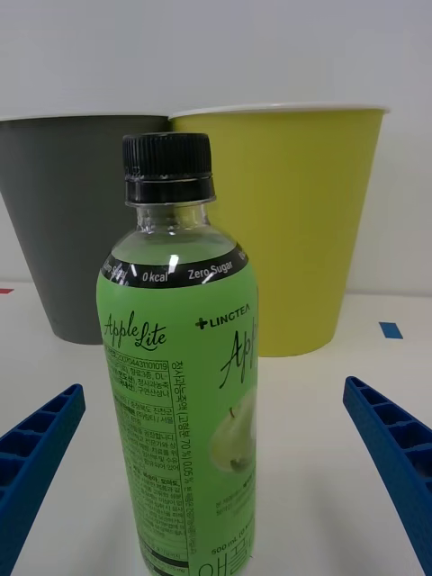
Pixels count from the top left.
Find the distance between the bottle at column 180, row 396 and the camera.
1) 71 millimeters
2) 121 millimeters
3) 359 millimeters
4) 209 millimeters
2
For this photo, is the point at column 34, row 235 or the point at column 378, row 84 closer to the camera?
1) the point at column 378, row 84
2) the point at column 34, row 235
2
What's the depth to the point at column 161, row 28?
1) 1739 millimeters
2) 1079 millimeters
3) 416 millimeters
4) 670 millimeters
3
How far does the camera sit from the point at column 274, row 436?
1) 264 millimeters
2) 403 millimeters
1
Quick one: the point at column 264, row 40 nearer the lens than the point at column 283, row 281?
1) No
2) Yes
1
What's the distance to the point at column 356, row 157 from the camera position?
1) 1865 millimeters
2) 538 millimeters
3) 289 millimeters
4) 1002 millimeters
3
